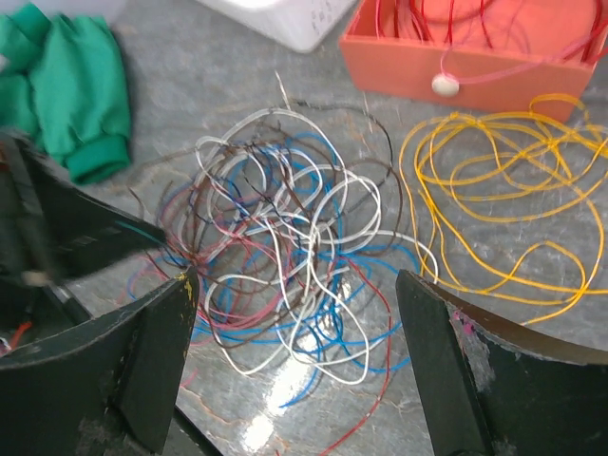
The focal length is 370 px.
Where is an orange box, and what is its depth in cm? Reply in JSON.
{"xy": [400, 66], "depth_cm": 30.6}
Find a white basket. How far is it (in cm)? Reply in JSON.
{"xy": [298, 24], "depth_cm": 35.2}
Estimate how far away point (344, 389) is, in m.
0.28
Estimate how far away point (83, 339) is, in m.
0.08
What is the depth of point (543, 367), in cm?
6.1
